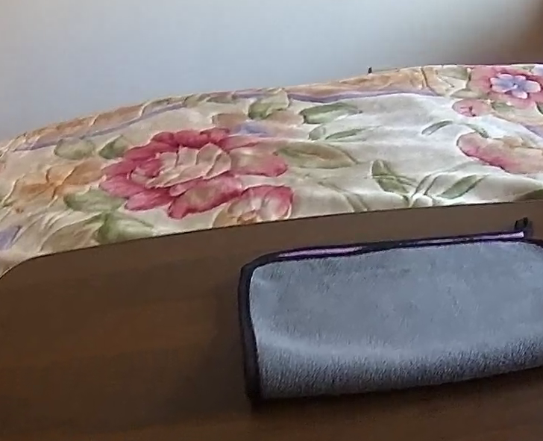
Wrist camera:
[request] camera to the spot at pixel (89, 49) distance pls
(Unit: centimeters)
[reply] roughly 164.5 centimeters
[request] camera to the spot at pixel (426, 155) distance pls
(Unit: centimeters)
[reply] roughly 75.5 centimeters
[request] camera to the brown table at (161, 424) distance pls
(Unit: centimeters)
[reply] roughly 35.5 centimeters
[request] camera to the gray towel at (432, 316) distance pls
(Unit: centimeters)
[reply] roughly 41.9 centimeters
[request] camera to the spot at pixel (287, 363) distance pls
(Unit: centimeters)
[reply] roughly 35.9 centimeters
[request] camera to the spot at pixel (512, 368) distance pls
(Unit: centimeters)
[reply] roughly 36.2 centimeters
